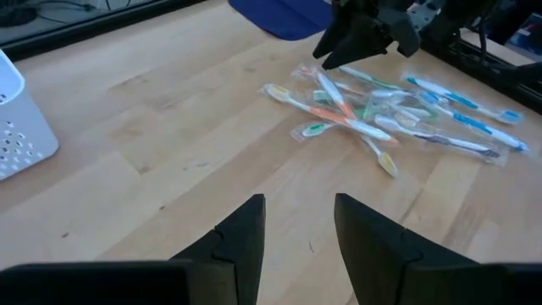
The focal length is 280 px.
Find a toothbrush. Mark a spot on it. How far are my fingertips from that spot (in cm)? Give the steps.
Where the fingertips would meet: at (298, 203), depth ≈ 11.0 cm
Toothbrush: at (506, 117), depth ≈ 42.8 cm
Ahead = object depth − fingertip depth = 42.8 − 11.0 = 31.8 cm
Right of the fingertips ≈ 35.9 cm
Down from the fingertips ≈ -7.9 cm
Total distance = √(ahead² + right² + down²) = √(31.8² + 35.9² + (-7.9)²) = 48.6 cm
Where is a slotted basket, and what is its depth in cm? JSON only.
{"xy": [29, 142], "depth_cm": 25.7}
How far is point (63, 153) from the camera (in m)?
0.292
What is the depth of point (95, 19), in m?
0.405
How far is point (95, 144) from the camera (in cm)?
30.5
